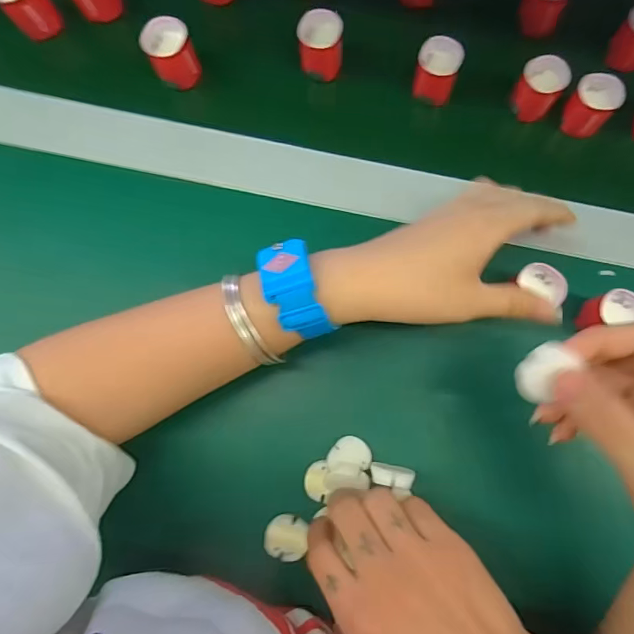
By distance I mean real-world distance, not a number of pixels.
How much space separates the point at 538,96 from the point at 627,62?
9.0 cm

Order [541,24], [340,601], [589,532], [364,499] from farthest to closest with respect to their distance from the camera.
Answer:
[541,24]
[589,532]
[364,499]
[340,601]

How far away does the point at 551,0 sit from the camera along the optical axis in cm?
33.3

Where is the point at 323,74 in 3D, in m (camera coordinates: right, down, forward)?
(0.008, -0.181, 0.356)

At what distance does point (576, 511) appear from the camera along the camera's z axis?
293 millimetres

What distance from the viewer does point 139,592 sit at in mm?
227

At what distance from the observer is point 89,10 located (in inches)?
14.50

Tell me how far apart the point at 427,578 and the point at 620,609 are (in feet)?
0.35

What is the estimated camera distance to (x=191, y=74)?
359 millimetres

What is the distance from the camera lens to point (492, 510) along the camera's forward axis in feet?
1.01

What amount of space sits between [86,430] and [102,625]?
94 millimetres

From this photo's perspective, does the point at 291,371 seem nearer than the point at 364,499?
No

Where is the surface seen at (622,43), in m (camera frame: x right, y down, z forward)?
(0.234, -0.208, 0.337)

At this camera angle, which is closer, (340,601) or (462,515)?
(340,601)

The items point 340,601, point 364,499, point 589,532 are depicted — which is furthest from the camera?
point 589,532

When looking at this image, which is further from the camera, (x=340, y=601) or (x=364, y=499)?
(x=364, y=499)

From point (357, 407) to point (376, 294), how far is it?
112mm

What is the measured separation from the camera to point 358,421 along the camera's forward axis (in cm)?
33.3

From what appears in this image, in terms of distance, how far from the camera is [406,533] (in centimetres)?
23.0

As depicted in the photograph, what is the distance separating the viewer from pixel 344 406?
334mm

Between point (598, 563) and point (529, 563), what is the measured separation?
0.04 meters

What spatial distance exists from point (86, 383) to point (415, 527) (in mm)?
188

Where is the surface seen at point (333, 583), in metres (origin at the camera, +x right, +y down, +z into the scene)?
(0.010, 0.135, 0.231)
